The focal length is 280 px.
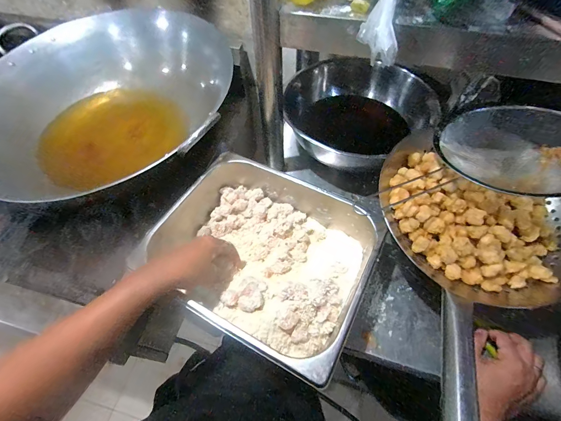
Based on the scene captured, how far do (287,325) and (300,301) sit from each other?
0.129 feet

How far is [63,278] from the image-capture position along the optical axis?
529 mm

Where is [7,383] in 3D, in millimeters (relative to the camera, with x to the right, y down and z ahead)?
(-246, 155, 254)

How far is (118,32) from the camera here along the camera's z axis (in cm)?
70.7

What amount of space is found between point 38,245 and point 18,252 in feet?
0.143

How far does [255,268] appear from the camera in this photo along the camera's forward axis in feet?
1.501

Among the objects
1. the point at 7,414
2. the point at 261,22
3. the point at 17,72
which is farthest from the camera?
the point at 17,72

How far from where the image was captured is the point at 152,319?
1.776 feet

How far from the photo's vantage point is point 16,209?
608mm

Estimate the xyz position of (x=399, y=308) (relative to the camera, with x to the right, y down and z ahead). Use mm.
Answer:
(193, 159, 459)

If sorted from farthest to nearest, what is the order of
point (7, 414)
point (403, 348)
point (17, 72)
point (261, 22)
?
point (17, 72)
point (403, 348)
point (261, 22)
point (7, 414)

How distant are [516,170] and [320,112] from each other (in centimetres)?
39.9

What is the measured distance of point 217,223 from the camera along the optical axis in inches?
20.74

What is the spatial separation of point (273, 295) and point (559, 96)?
0.532 meters

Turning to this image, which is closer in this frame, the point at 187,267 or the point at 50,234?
the point at 187,267

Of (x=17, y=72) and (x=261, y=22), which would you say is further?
(x=17, y=72)

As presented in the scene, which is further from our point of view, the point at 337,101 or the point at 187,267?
the point at 337,101

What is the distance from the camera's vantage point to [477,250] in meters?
0.404

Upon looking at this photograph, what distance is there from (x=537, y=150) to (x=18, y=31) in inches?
44.23

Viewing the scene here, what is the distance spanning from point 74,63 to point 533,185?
101.7 centimetres

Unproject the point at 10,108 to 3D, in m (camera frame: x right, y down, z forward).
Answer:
(-0.645, -0.243, 0.675)

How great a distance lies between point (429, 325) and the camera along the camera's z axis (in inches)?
17.28

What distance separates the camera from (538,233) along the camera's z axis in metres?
0.398
